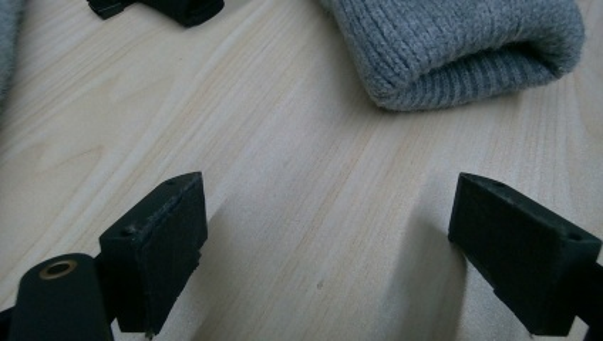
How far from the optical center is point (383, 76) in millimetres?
110

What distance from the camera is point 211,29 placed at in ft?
0.50

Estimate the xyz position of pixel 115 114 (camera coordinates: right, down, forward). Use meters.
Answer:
(-0.078, -0.024, 0.128)

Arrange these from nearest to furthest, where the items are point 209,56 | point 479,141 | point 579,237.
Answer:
1. point 579,237
2. point 479,141
3. point 209,56

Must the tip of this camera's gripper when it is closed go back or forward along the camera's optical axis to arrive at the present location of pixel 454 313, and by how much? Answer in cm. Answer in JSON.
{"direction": "back", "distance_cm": 1.9}

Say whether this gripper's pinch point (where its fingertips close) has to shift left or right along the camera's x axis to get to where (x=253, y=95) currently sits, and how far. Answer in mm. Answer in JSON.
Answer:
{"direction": "left", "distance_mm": 30}

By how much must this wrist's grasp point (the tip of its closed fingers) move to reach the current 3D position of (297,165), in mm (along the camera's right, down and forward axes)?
(-11, -9, 4)

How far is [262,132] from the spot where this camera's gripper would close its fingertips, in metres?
0.04

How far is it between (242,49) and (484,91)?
10.7cm

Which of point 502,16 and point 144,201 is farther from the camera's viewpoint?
point 502,16

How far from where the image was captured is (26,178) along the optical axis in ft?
0.38

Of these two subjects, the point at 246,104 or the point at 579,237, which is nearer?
the point at 579,237

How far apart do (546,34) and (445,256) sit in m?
0.09

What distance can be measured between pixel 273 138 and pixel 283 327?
6.8cm

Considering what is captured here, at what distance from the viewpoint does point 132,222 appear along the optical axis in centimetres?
6.3

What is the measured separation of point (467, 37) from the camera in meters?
0.10

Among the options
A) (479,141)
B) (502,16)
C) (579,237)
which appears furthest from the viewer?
(479,141)

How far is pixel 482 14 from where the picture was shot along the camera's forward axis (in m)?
0.10

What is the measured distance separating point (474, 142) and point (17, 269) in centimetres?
16.9

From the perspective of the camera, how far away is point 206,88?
13.5 cm

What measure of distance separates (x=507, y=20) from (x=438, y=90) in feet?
0.10

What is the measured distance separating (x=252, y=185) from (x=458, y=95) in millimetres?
89

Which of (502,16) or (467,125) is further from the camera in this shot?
(467,125)

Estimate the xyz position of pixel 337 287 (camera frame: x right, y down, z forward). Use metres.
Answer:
(0.011, 0.037, 0.098)

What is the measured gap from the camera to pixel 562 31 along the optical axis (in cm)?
10.6

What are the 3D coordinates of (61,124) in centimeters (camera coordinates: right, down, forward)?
(-9.8, -1.9, 12.6)

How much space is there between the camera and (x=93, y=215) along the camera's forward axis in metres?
0.11
